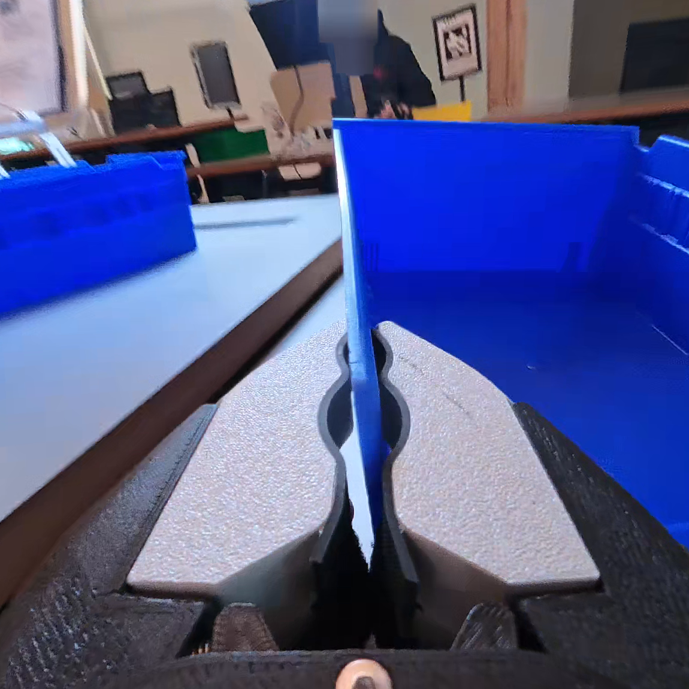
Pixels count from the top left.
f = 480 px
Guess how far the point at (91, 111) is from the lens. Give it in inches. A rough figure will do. About 100 inches
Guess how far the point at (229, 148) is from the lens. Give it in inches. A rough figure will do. About 85 inches
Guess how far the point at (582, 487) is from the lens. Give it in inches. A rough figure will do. About 3 inches
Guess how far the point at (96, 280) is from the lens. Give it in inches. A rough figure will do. About 20 inches
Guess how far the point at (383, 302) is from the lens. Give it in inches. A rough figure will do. About 13 inches
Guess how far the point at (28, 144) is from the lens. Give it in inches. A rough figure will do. About 91 inches
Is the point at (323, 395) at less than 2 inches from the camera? No
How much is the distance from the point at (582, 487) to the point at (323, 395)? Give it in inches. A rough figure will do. About 2 inches
